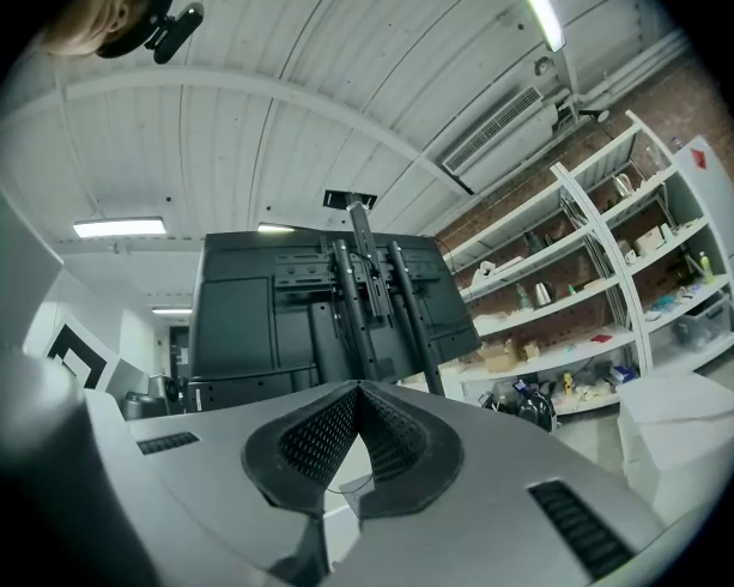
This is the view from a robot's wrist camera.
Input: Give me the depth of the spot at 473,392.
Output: roughly 201.9 cm
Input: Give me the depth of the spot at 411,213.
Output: roughly 259.6 cm
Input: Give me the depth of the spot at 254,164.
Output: roughly 135.3 cm
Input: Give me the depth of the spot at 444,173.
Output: roughly 176.3 cm
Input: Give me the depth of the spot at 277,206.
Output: roughly 191.0 cm
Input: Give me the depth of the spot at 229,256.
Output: roughly 58.7 cm
